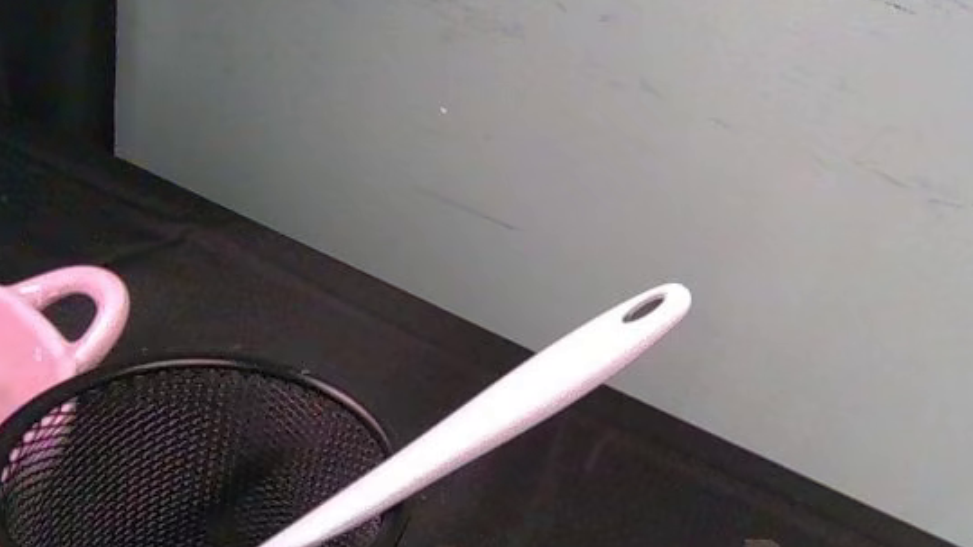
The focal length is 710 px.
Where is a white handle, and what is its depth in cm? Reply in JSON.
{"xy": [598, 349], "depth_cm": 15.4}
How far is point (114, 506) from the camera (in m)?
0.199
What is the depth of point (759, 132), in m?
0.649
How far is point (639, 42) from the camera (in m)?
0.652
